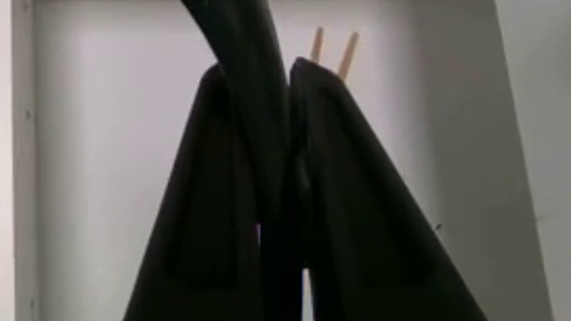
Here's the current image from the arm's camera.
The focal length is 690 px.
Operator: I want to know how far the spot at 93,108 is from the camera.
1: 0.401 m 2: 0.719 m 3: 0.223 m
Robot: 1
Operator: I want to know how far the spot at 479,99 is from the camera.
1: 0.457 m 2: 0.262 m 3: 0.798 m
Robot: 1
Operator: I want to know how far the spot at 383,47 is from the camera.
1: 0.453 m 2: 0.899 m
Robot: 1
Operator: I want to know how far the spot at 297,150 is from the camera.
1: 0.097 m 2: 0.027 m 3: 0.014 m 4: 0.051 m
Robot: 1
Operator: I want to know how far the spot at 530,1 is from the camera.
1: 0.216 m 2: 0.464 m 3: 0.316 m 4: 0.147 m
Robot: 3
